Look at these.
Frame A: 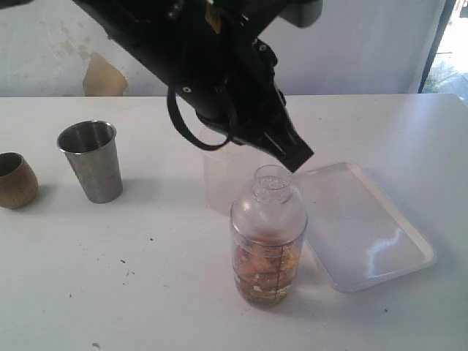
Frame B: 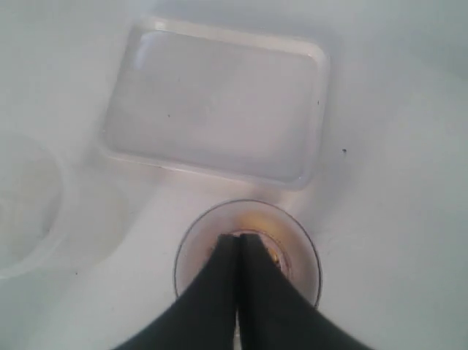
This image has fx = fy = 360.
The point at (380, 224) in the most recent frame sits 37 centimeters from the camera.
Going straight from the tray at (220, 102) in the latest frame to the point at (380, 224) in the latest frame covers 22 centimeters.
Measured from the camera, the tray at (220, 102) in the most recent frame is 42 centimeters away.
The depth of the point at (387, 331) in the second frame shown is 34 centimeters.
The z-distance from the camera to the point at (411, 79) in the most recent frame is 42 centimeters.
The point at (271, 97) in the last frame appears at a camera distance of 42 centimeters.
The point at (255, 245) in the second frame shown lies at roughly 11 centimeters from the camera.
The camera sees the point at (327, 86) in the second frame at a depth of 42 centimeters.
